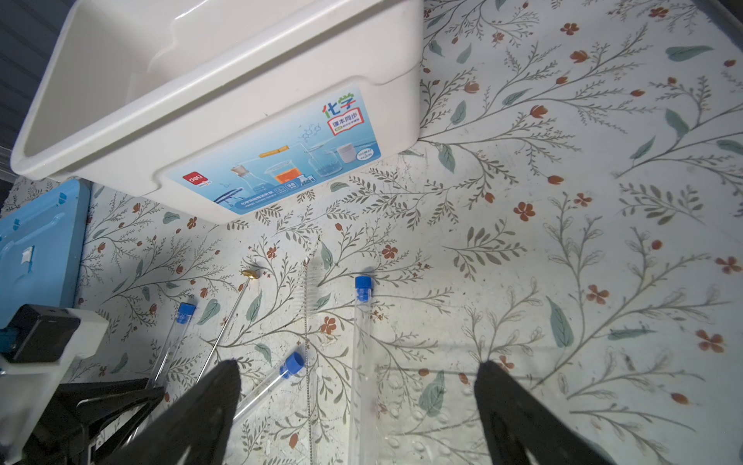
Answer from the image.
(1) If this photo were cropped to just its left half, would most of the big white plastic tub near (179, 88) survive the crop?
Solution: yes
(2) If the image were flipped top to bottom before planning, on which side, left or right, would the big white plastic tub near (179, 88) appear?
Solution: left
